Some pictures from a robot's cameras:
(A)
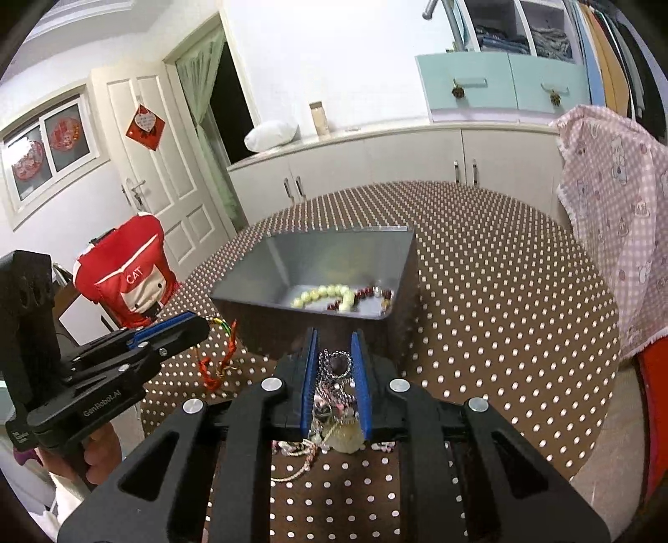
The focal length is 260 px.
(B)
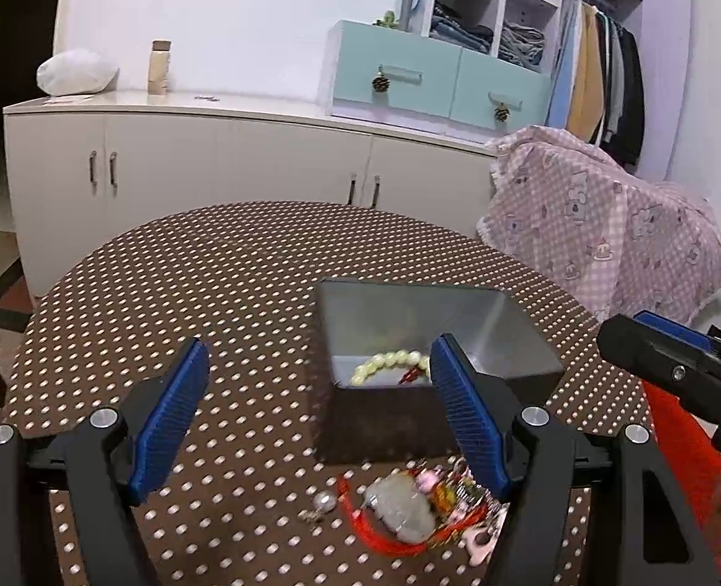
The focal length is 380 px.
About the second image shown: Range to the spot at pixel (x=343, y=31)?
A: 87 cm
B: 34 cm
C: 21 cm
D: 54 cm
A
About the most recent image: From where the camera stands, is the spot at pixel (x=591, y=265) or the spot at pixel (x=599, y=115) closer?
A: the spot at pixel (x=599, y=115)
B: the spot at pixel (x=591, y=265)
B
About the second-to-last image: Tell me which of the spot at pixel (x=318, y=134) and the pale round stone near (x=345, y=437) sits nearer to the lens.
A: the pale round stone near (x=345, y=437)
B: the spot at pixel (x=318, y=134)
A
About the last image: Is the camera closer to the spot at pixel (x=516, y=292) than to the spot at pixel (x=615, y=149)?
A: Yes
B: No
A
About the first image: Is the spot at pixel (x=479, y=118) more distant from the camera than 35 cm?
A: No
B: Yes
B
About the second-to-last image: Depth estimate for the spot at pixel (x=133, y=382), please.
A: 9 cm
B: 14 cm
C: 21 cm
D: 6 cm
A
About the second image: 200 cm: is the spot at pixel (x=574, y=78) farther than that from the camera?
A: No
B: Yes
A
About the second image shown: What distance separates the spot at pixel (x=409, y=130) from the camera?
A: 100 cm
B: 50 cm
A
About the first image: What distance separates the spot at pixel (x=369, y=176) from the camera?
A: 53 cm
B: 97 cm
B
